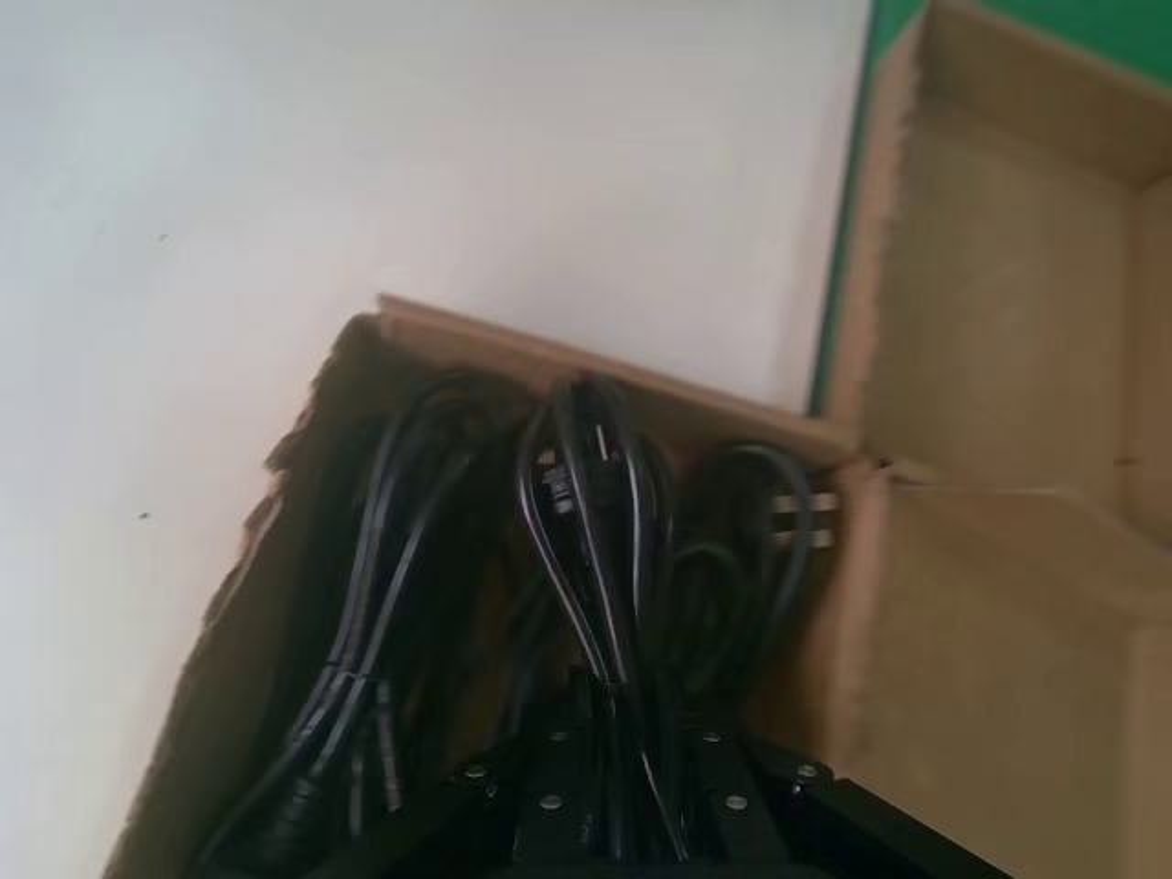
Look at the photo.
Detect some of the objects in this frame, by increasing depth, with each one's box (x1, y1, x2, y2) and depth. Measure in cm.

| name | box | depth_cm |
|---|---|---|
| brown cardboard box | [106, 298, 883, 879] | 20.7 |
| brown cardboard box | [828, 2, 1172, 877] | 36.0 |

